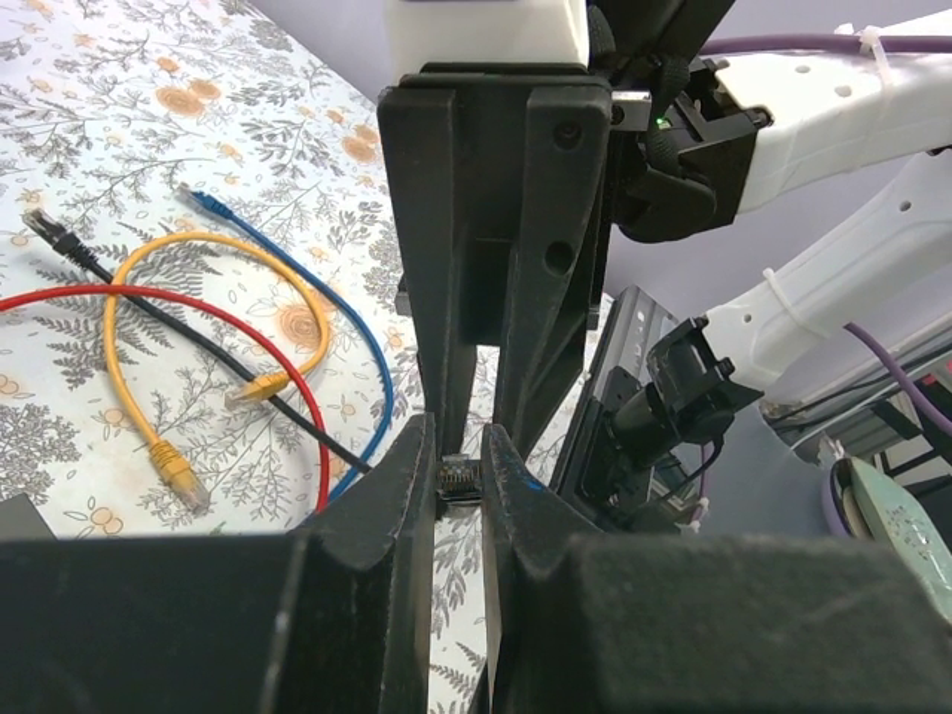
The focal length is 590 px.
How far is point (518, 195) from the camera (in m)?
0.17
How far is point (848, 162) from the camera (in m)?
0.29
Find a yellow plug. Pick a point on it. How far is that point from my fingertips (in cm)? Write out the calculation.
Where the fingertips would meet: at (459, 433), depth ~ 14.9 cm
Yellow plug: at (176, 475), depth ~ 33.2 cm
Ahead = object depth - fingertip depth = 33.2 - 14.9 = 18.3 cm
Right of the fingertips ~ -16.3 cm
Down from the fingertips ~ 4.7 cm
Total distance = sqrt(ahead**2 + right**2 + down**2) = sqrt(18.3**2 + (-16.3)**2 + 4.7**2) = 25.0 cm
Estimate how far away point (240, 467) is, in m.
0.36
